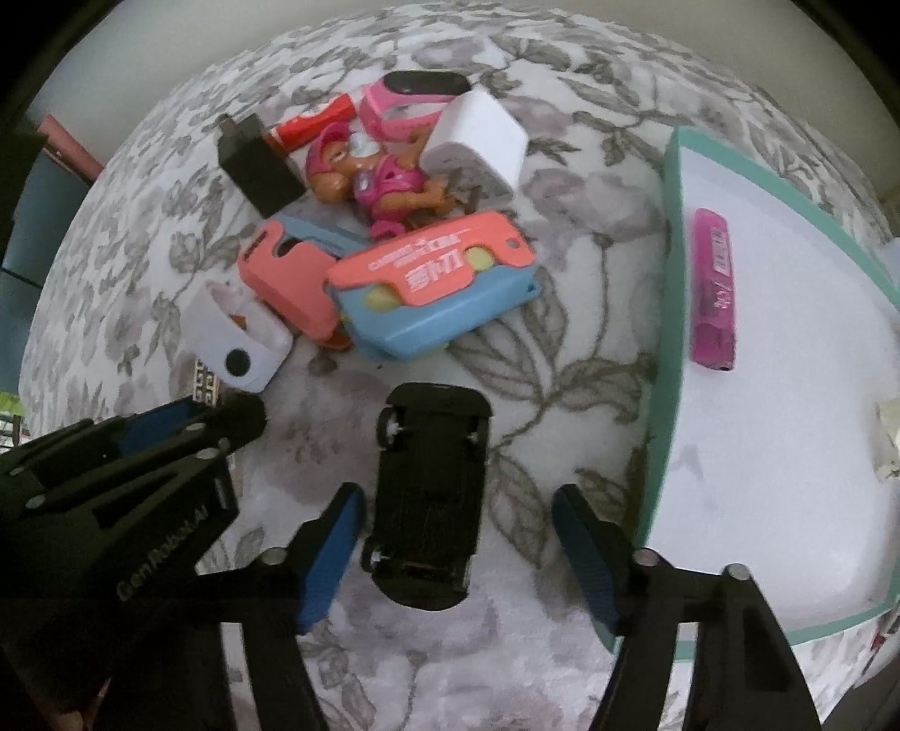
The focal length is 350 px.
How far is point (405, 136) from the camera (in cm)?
13.1
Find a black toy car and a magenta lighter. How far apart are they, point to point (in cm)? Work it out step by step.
Black toy car: pixel (430, 495), depth ≈ 10.2 cm
Magenta lighter: pixel (714, 287), depth ≈ 11.2 cm
Offset across the image ≈ 14.1 cm
Depth offset = 11.2 − 10.2 = 1.0 cm
Straight-line distance = √(offset across the image² + depth offset²) = √(14.1² + 1.0²) = 14.1 cm
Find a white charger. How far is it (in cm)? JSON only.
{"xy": [478, 141], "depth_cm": 10.9}
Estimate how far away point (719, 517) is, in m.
0.109
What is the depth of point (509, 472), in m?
0.125
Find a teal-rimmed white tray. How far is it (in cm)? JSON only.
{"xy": [669, 315], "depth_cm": 11.6}
